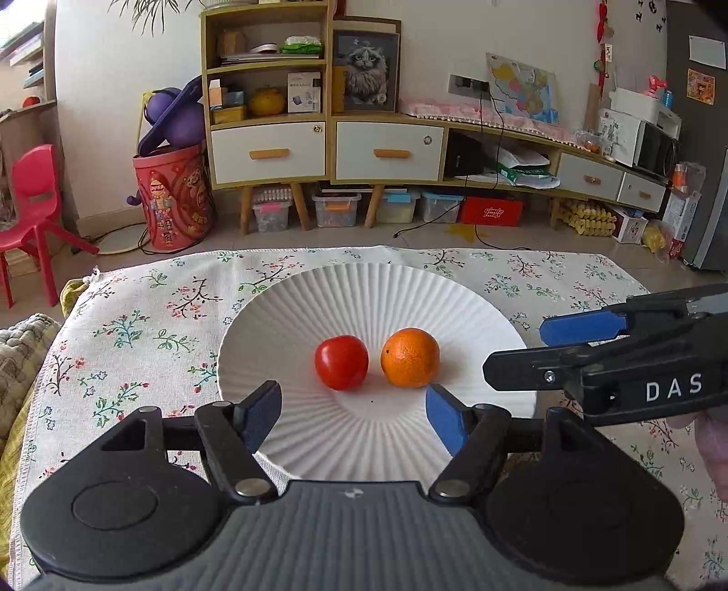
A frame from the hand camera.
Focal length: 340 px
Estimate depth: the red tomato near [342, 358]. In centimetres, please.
around 22.2 cm
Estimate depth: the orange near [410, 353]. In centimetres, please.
around 21.9 cm
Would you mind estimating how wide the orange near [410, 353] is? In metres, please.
around 0.040 m
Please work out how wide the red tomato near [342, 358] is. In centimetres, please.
around 3.6 cm
